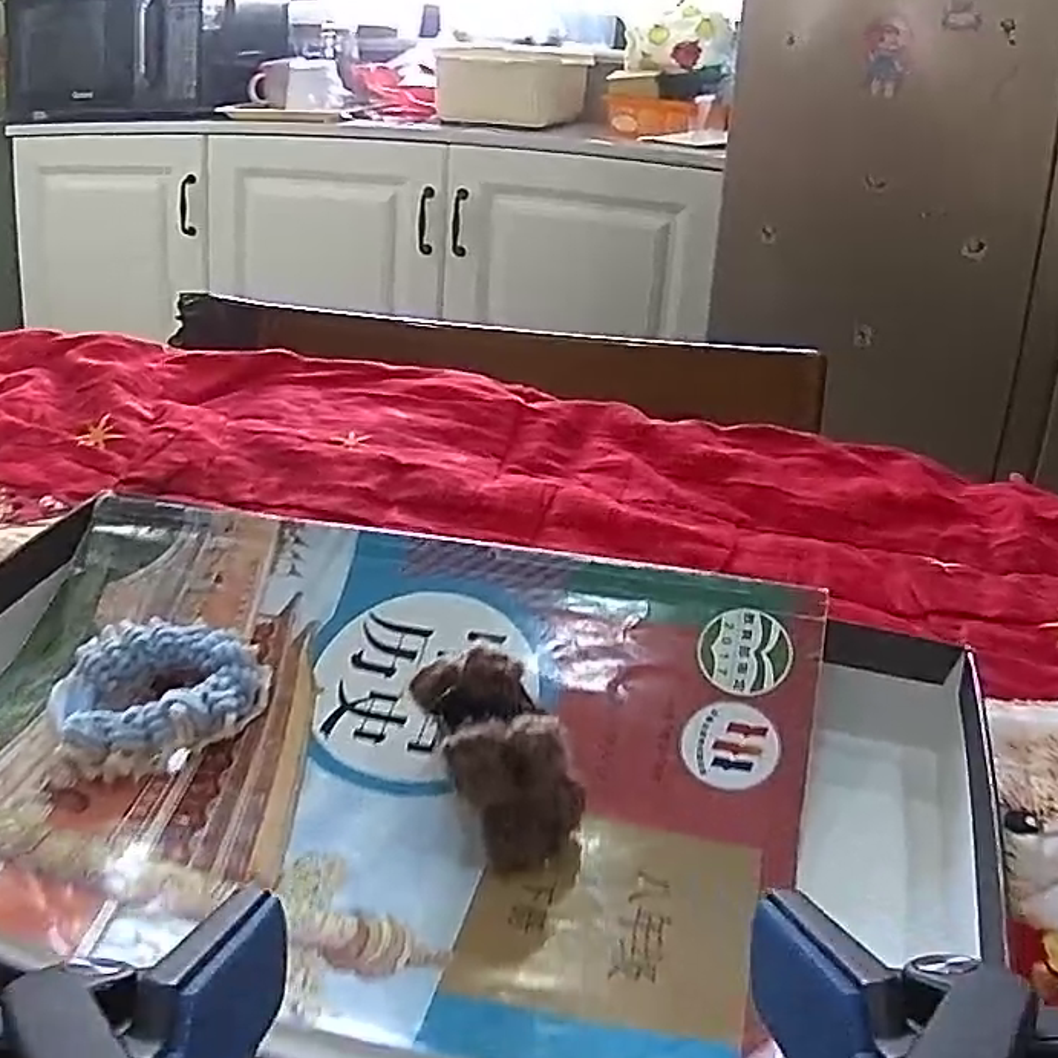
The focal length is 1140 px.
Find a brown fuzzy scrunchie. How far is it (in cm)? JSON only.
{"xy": [509, 773], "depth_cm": 28.4}
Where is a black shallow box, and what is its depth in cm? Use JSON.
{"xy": [979, 773], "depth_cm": 30.0}
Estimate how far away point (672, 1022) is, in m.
0.255
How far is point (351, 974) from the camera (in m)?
0.263
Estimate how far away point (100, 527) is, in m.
0.398
